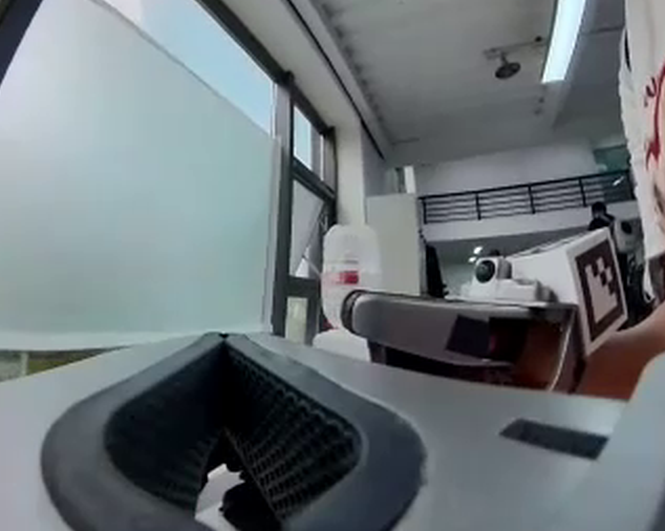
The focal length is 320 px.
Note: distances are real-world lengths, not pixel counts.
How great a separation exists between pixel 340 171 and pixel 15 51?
265.2cm

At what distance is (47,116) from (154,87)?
0.51m

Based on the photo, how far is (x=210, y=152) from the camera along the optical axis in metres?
1.38

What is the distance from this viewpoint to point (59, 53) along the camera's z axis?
0.60 m

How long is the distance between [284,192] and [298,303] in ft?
2.54

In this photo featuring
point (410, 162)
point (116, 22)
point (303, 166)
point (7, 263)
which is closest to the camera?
point (7, 263)

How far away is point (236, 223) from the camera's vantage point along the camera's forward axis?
1604 millimetres

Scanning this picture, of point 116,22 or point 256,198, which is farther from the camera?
point 256,198

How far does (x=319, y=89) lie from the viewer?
7.580 ft

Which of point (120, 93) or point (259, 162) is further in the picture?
point (259, 162)

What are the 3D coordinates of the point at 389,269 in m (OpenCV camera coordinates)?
(0.447, 0.037, 2.673)

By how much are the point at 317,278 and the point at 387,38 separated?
1.96 m

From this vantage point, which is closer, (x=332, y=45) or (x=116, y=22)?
(x=116, y=22)

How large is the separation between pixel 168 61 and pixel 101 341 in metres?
1.20

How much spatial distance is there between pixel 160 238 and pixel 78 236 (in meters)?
0.36

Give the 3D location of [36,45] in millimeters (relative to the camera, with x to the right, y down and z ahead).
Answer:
(-861, -643, 518)

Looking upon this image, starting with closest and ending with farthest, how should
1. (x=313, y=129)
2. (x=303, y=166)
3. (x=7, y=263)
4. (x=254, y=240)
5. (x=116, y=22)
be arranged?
(x=7, y=263)
(x=116, y=22)
(x=254, y=240)
(x=303, y=166)
(x=313, y=129)

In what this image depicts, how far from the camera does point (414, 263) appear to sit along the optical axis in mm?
2621

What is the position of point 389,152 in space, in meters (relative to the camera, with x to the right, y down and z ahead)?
(0.762, -1.382, 3.978)

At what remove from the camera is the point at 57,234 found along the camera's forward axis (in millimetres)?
716

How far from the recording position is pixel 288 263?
1985 mm

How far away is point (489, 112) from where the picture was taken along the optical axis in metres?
3.31

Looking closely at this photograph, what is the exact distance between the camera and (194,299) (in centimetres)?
133.3
